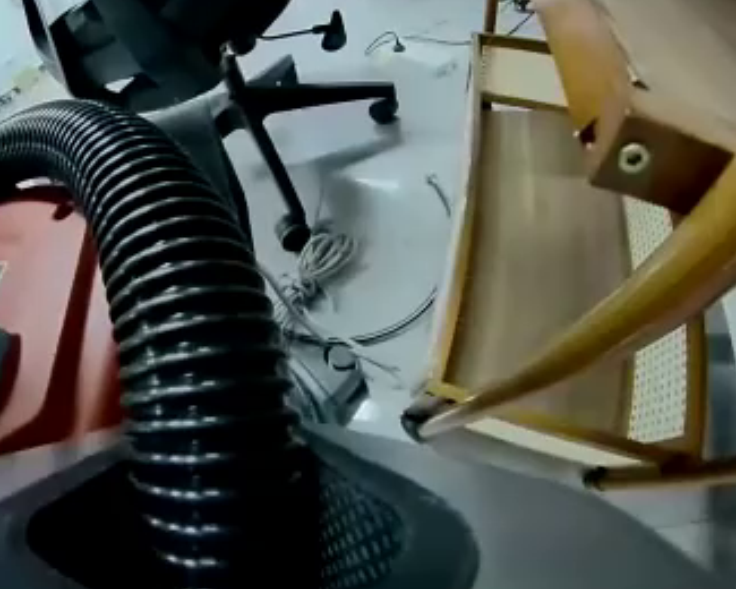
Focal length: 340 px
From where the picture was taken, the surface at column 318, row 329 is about 21.5 inches away.
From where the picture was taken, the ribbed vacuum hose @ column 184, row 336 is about 2.6 inches away.
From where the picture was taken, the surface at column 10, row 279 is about 3.9 inches away.
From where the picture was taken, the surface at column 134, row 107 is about 15.8 inches away.
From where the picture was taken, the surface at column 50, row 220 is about 4.4 inches away.
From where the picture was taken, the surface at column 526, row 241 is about 22.0 inches away.
